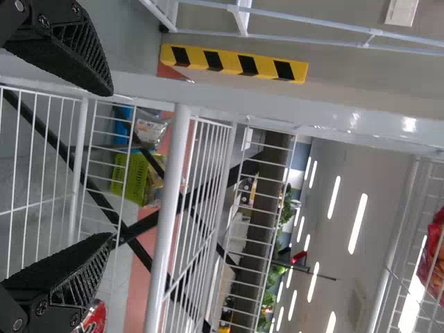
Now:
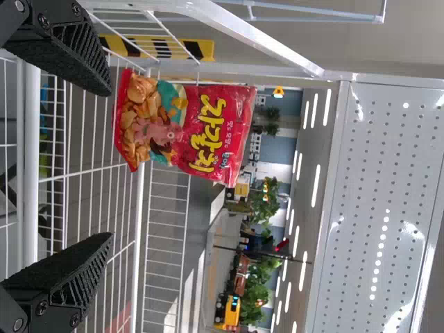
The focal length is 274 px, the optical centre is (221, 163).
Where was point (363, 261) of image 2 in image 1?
out of view
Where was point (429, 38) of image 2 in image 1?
out of view
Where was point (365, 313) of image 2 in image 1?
out of view
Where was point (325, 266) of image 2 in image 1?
out of view
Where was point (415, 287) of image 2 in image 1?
out of view
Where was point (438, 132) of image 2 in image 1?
out of view
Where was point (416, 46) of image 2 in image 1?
out of view
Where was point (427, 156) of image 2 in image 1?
out of view
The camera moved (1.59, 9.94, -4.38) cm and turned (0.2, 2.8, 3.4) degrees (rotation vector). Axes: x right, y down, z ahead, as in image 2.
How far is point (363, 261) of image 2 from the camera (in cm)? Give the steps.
Same point in image 1: out of view, so can't triangulate
Estimated depth ≈ 47.7 cm
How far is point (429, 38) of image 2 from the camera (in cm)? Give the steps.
Same point in image 1: out of view, so can't triangulate
Estimated depth ≈ 128.1 cm
